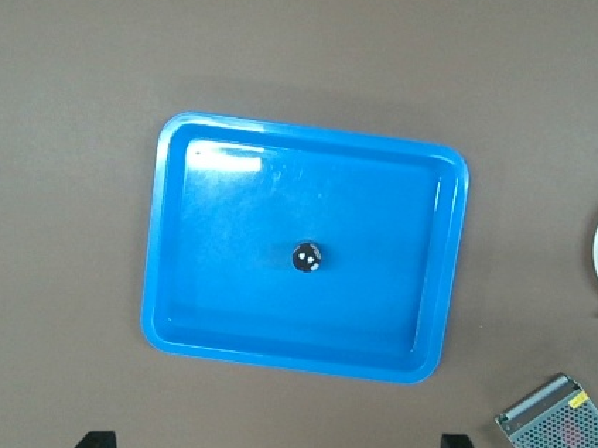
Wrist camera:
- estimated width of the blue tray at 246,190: 33 centimeters
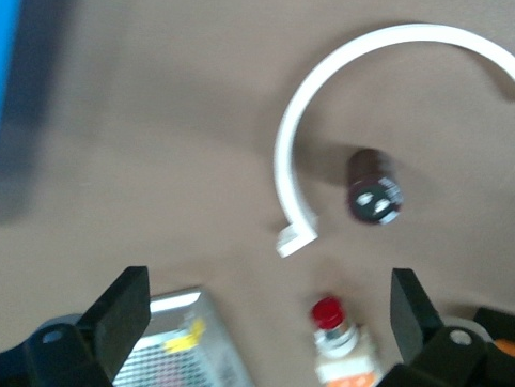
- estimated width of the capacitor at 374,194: 3 centimeters
